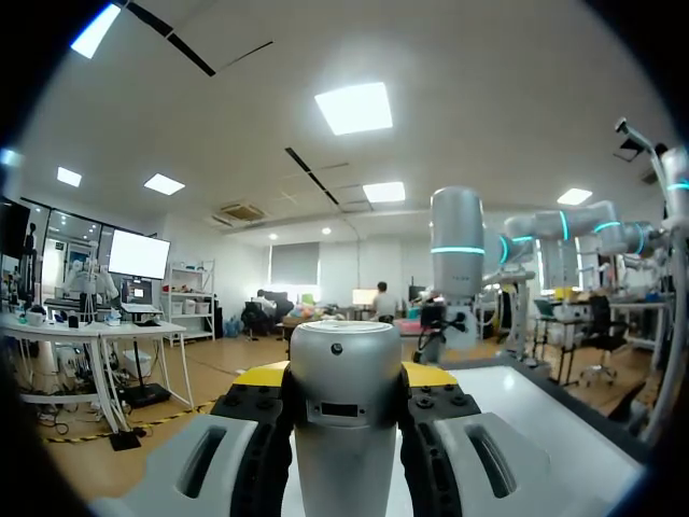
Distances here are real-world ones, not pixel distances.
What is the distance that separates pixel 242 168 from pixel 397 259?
3.684m

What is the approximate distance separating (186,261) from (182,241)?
0.423 metres

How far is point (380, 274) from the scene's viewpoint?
199.11 inches

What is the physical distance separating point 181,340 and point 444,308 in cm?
186.7

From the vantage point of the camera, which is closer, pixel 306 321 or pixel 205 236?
pixel 306 321

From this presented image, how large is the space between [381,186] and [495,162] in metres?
1.706

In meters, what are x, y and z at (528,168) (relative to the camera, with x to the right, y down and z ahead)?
(2.489, -1.372, 2.239)

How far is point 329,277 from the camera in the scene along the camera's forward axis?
205.67 inches

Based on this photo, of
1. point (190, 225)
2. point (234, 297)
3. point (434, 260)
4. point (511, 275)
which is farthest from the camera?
point (234, 297)

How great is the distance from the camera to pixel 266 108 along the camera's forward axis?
5.296 ft

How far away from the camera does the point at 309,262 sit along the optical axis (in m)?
5.358

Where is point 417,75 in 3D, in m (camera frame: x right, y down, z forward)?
(0.535, -1.520, 1.281)

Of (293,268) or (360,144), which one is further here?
(293,268)

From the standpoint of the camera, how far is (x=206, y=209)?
3.697 metres

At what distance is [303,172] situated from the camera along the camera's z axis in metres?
2.841

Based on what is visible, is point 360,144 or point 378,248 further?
point 378,248

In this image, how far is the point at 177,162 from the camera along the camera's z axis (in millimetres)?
2092

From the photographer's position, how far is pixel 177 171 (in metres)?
2.297

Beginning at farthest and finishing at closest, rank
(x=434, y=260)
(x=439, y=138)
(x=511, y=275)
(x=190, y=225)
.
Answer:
(x=190, y=225) > (x=439, y=138) > (x=511, y=275) > (x=434, y=260)

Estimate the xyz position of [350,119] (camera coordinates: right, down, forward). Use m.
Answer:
(0.004, -1.339, 1.758)

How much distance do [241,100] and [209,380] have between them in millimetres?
2933

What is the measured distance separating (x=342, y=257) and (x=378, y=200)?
6.304 ft

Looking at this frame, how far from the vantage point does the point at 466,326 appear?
0.336 m
